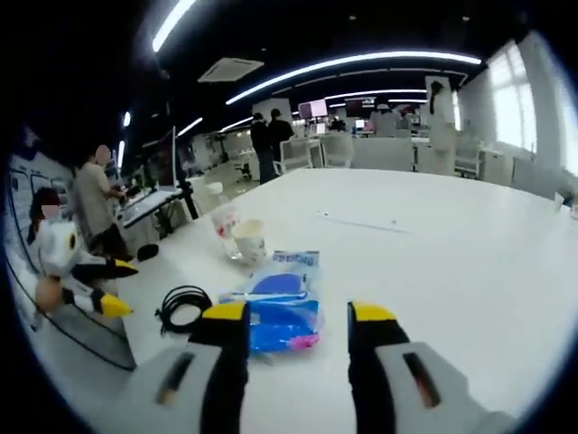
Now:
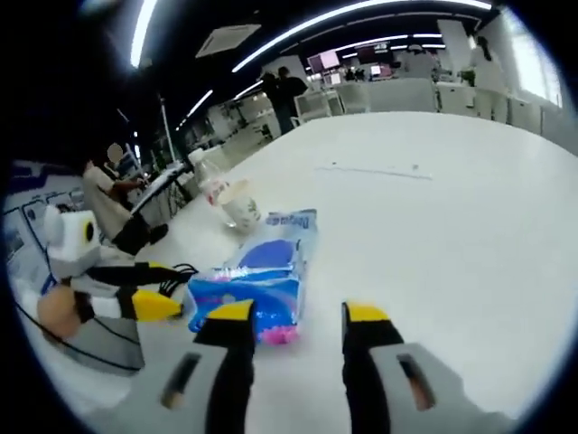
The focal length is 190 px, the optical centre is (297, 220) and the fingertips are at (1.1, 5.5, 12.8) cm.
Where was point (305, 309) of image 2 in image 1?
[324, 323]
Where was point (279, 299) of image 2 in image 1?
[301, 315]
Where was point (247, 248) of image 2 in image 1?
[257, 278]
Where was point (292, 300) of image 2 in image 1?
[313, 316]
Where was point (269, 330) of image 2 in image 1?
[295, 338]
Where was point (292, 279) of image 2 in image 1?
[313, 300]
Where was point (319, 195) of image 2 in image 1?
[315, 240]
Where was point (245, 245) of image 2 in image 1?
[254, 275]
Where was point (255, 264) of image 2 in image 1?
[267, 291]
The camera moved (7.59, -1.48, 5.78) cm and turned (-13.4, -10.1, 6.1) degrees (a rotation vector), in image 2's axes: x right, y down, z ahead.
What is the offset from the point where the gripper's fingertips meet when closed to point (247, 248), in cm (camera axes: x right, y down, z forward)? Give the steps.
Match in image 1: (257, 278)
Lens distortion: small
With the camera's turn undone = (257, 278) rotated by (13.4, 10.1, -6.1) degrees = (296, 233)
Shift in x = 296 - 247 = 49 px
Pixels from centre = 296 - 297 = -1 px
Depth = (focal length · move right - pixels from centre · move ahead) / shift = (190 · 7.59 - (-1) · 5.78) / 49 = (1442.1 - (-5.78)) / 49 = 1447.88 / 49 = 29.5 cm
Right of the camera ≈ -8.1 cm
Down from the camera ≈ 4.5 cm
Offset = (right, down, depth) - fingertips = (-8.1, 4.5, 29.5) - (1.1, 5.5, 12.8) = (-9.2, -1.0, 16.7) cm
Would the fingertips close on that exact spot? no
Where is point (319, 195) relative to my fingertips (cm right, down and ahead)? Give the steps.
Match in image 1: (315, 240)
Lens distortion: small
With the camera's turn undone = (315, 240) rotated by (13.4, 10.1, -6.1) degrees = (350, 191)
Shift in x = 350 - 319 = 31 px
Pixels from centre = 350 - 297 = 53 px
Depth = (focal length · move right - pixels from centre · move ahead) / shift = (190 · 7.59 - 53 · 5.78) / 31 = (1442.1 - 306.34) / 31 = 1135.76 / 31 = 36.6 cm
Right of the camera = (x - centre x) · depth / focal length = (319 - 297) · 36.6 / 190 = 4.2 cm
Down from the camera = (y - centre y) · depth / focal length = (195 - 220) · 36.6 / 190 = -4.8 cm
Offset = (right, down, depth) - fingertips = (4.2, -4.8, 36.6) - (1.1, 5.5, 12.8) = (3.1, -10.3, 23.8) cm
Would the fingertips close on that exact spot? no
